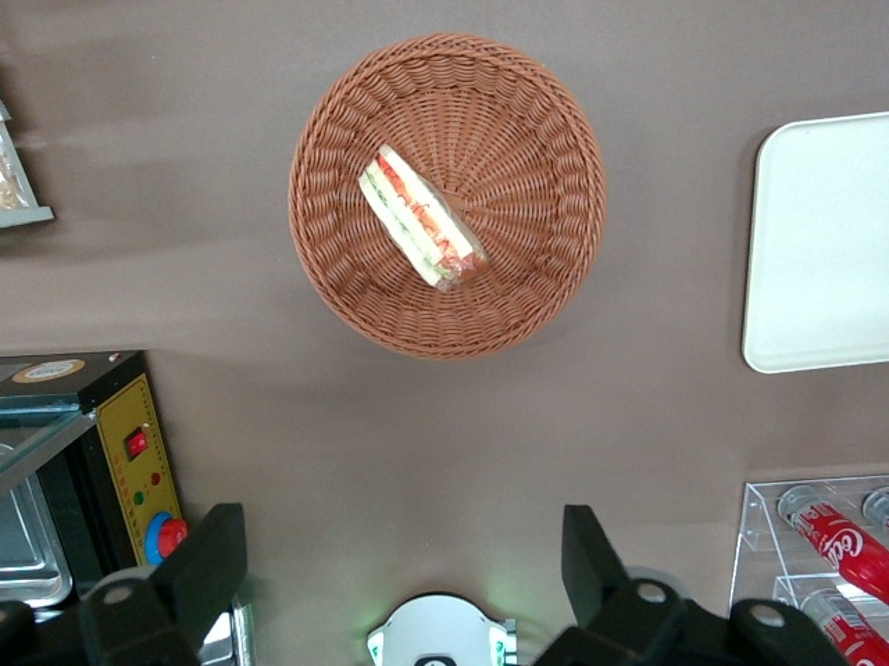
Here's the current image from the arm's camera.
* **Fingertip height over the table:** 42.9 cm
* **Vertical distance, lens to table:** 56.7 cm
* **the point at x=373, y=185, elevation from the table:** 4.7 cm
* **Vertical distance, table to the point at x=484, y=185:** 1.6 cm
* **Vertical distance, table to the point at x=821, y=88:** 0.0 cm
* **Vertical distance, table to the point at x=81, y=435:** 13.1 cm
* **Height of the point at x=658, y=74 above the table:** 0.0 cm
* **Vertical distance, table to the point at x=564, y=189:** 2.2 cm
